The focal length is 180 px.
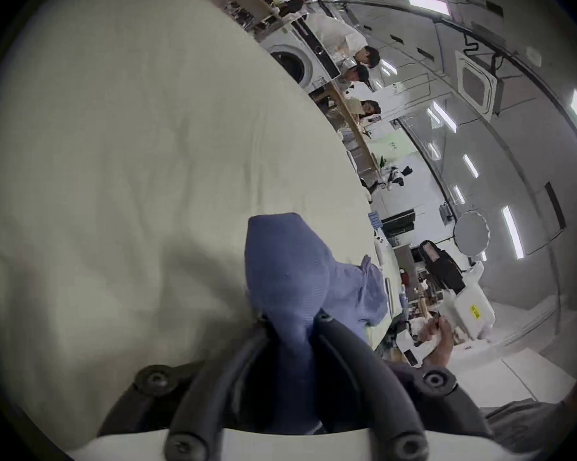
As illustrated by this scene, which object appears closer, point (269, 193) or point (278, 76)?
point (269, 193)

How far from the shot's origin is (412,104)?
4.74m

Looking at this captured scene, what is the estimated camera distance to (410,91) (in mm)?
4335

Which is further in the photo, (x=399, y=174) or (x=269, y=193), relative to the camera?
(x=399, y=174)

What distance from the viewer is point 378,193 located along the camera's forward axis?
4781 mm

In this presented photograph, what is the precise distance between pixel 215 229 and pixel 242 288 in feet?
0.16

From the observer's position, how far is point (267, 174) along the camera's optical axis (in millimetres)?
214

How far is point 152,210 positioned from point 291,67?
1.52 m

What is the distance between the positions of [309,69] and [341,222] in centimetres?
133.3

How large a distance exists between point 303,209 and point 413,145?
5705 millimetres

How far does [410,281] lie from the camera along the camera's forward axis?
3.03 meters

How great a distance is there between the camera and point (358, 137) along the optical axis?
5.694 feet

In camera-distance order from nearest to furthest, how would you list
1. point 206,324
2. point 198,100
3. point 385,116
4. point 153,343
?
point 153,343
point 206,324
point 198,100
point 385,116

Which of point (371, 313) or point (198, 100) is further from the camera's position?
point (371, 313)

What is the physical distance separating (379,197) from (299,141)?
517.0 centimetres

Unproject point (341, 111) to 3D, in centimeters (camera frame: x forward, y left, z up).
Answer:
(142.7, -48.8, 110.0)

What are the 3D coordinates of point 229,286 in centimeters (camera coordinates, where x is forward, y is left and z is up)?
(12.7, 4.3, -4.1)

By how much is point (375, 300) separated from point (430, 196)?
616.0cm

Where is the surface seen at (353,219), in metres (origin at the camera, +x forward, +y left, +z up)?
(0.525, -0.193, 0.033)

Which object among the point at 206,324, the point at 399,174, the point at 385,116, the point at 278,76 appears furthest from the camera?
the point at 385,116

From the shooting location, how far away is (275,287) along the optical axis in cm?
9.0

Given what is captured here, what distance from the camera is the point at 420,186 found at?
4.20 m

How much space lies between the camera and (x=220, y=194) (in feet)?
0.47
